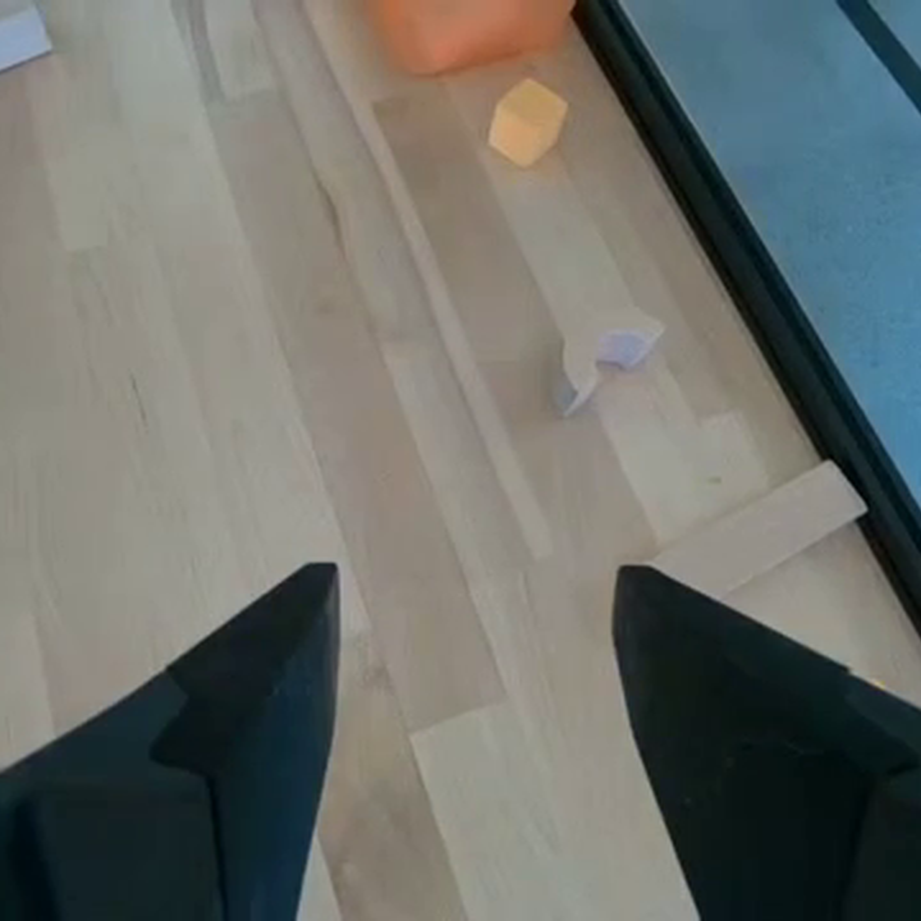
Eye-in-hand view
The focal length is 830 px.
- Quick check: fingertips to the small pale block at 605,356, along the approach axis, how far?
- 31.7 cm
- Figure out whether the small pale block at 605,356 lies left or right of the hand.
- right
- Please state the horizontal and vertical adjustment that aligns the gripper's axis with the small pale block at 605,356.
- right by 9.8 cm, down by 4.3 cm
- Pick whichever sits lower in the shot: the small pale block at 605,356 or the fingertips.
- the fingertips
